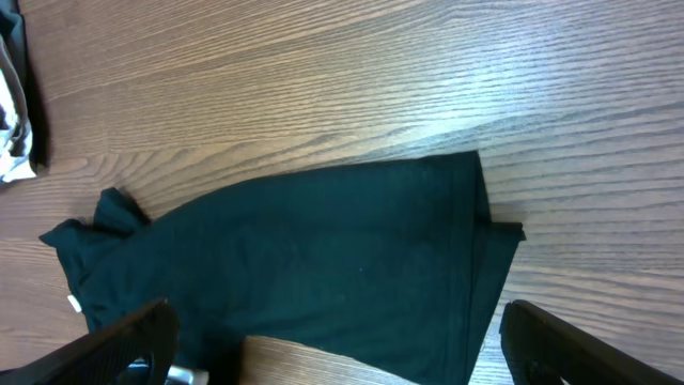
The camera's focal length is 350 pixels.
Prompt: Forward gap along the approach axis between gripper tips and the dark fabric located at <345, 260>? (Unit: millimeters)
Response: ~207 millimetres

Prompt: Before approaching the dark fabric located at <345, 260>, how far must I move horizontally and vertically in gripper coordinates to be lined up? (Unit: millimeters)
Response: 5 millimetres to the right and 130 millimetres down

